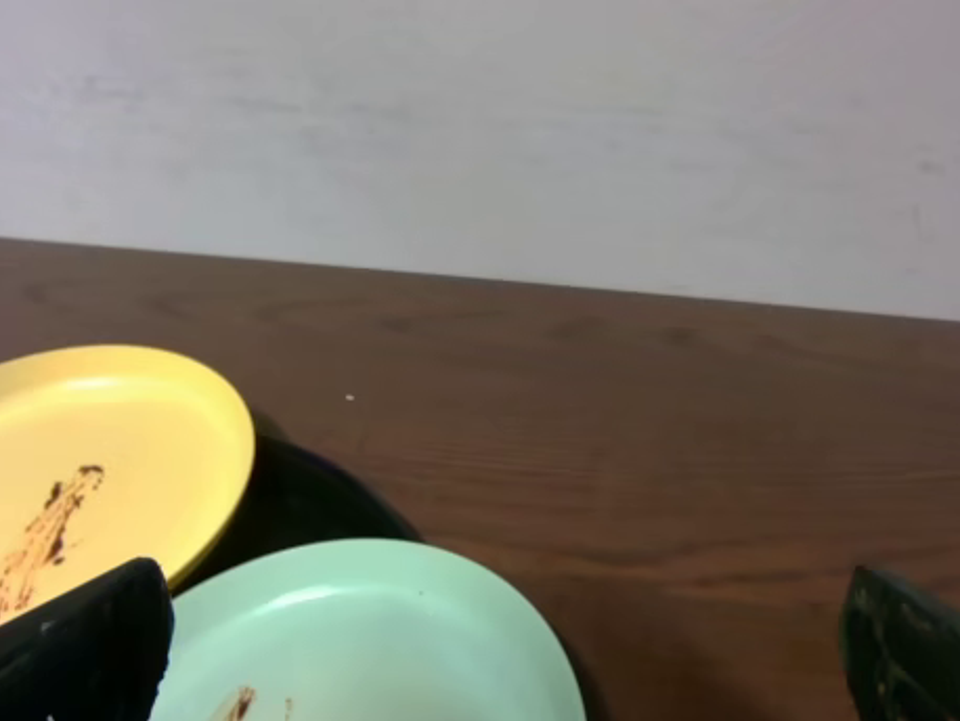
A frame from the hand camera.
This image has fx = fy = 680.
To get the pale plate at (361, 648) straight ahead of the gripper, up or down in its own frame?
Down.
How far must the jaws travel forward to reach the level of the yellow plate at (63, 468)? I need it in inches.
~8.6 in.
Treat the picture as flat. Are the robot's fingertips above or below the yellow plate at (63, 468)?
Below.
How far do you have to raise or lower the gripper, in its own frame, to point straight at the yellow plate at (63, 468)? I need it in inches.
4.5 in down.
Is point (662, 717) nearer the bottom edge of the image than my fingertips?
Yes.
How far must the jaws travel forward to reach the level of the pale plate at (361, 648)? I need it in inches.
~5.0 in.
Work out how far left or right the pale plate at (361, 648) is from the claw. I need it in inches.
2.1 in to the left.
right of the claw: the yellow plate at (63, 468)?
No.
